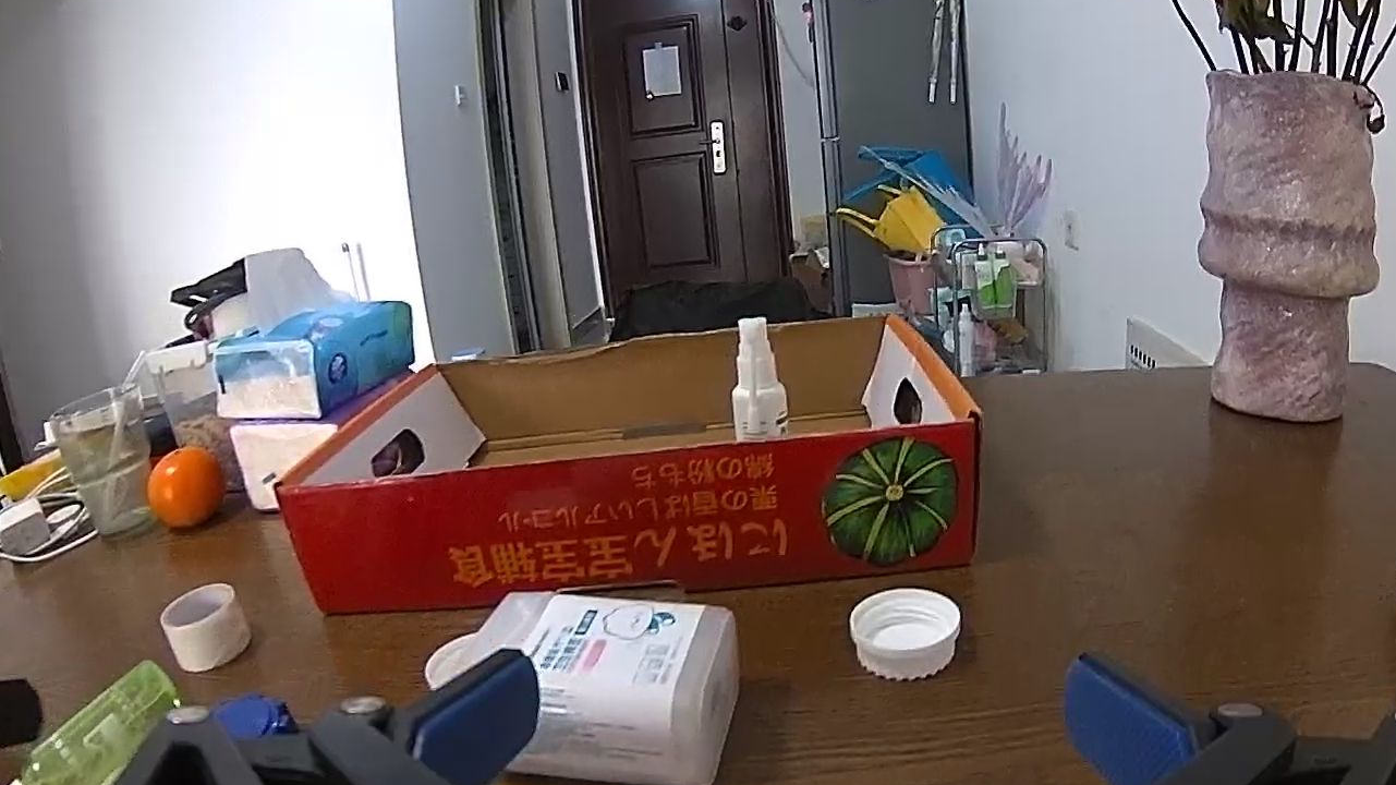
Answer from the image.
wooden table position in the image ... [1128, 551]
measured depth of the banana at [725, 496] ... no banana in this image
red cardboard box pixel ... [626, 518]
the small white spray bottle distance from lens ... 42.4 cm
